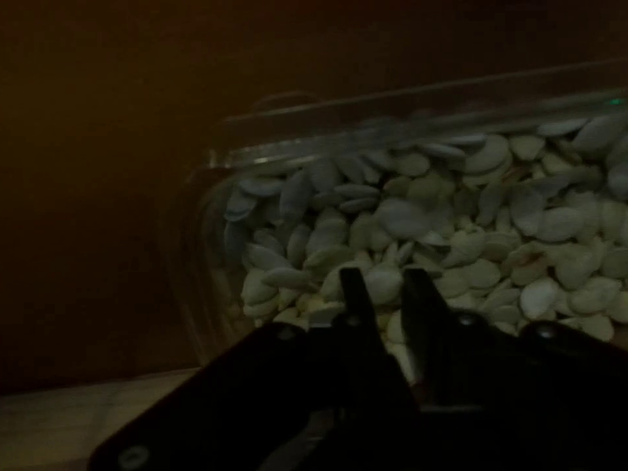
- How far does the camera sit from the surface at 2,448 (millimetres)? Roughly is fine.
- around 232mm
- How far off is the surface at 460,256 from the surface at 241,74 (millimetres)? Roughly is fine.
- around 103mm
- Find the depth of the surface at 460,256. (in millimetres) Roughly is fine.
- around 175mm
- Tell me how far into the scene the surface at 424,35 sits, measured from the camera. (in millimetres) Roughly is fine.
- around 172mm
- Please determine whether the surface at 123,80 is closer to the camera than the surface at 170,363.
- yes
